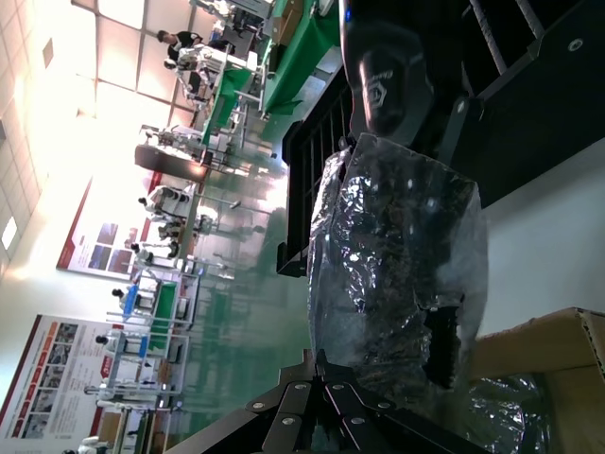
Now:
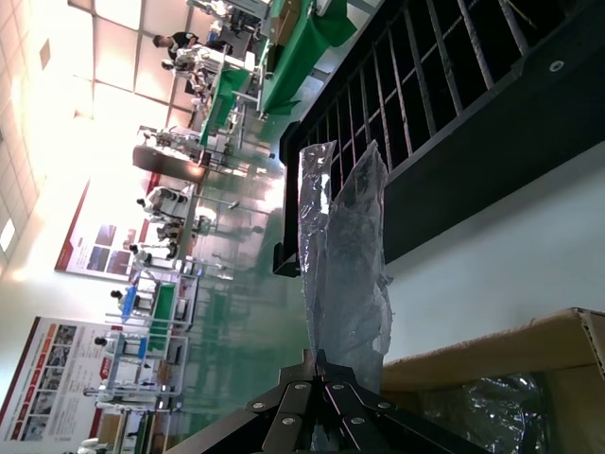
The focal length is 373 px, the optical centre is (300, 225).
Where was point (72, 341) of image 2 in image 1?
[73, 340]
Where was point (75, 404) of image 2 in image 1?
[75, 402]
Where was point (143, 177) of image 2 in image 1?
[145, 176]
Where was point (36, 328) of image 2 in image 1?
[37, 326]
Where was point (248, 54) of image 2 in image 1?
[250, 54]
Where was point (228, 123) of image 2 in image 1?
[230, 122]
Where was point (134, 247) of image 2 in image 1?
[136, 246]
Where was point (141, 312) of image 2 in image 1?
[142, 311]
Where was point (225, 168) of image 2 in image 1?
[227, 168]
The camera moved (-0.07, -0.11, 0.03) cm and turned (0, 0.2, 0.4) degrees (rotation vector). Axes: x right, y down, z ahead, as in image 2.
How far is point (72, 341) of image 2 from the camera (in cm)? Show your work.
In image 1: (73, 340)
Lens distortion: small
With the camera's turn undone = (73, 340) rotated by (0, -0.2, -0.4) degrees = (72, 342)
Parallax in y = 342 - 341 = 1 px, too small to triangulate
Depth ≈ 622.2 cm
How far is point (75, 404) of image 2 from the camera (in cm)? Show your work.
In image 1: (75, 402)
Lens distortion: small
With the camera's turn undone = (75, 402) rotated by (0, -0.2, -0.4) degrees = (74, 404)
Parallax in x = 74 - 75 = -1 px, too small to triangulate
Depth ≈ 597.1 cm
